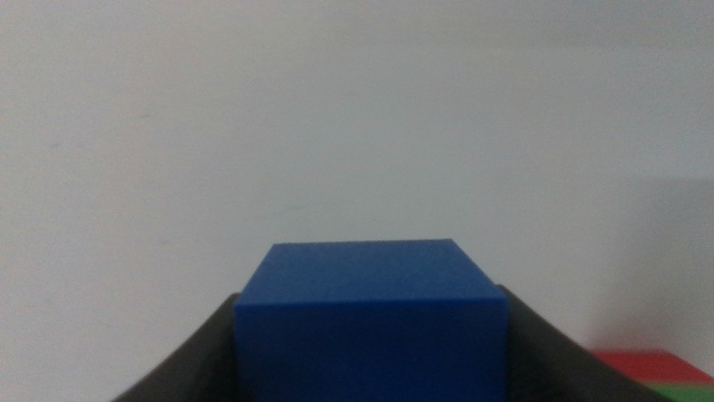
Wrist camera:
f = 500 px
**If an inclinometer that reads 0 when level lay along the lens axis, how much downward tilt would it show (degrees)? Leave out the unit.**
87

